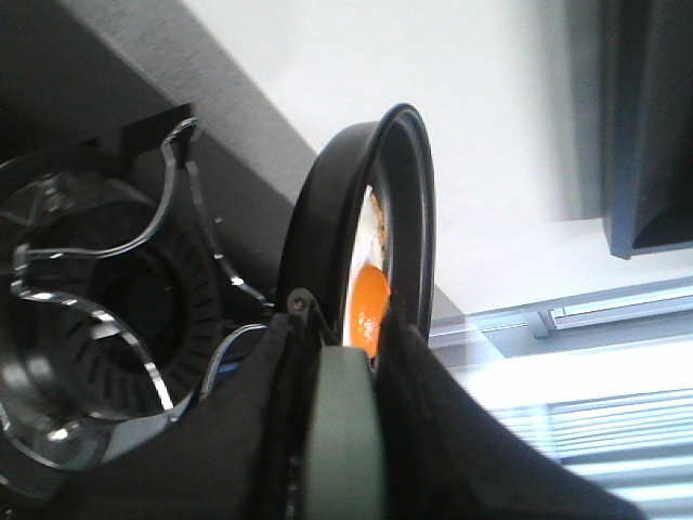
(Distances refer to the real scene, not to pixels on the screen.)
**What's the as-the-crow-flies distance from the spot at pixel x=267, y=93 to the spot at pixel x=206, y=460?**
Estimated: 516 millimeters.

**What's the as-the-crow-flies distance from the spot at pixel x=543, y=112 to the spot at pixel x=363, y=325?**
Estimated: 468 millimeters.

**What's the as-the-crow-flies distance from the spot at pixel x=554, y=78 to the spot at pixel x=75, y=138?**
Estimated: 453 millimeters.

